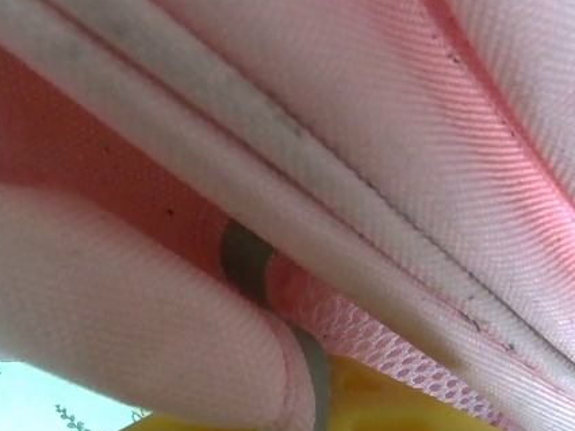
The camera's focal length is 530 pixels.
Need depth of point [292, 137] from the camera. Measure in centimeters. Answer in JSON.
=> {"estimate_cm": 5.8}
Any idea how far point [374, 303] is from point [405, 306] in centimeters? Answer in JSON.
=> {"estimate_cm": 0.4}
distance camera point [428, 102]
Measure in centimeters. Answer in JSON.
=> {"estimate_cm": 6.1}
How far off is point [432, 403] from whoever took this picture in centimeters? Answer in JSON.
=> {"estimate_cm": 7.3}
Give the depth of point [405, 306] relative to the camera. Measure in centimeters. Answer in JSON.
=> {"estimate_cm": 7.0}
Depth estimate for point [418, 56], please. Measure in centimeters. Answer in JSON.
=> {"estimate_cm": 6.0}
From this vantage point, how far off is point [490, 307] in centimeters? Answer in JSON.
=> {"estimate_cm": 7.2}
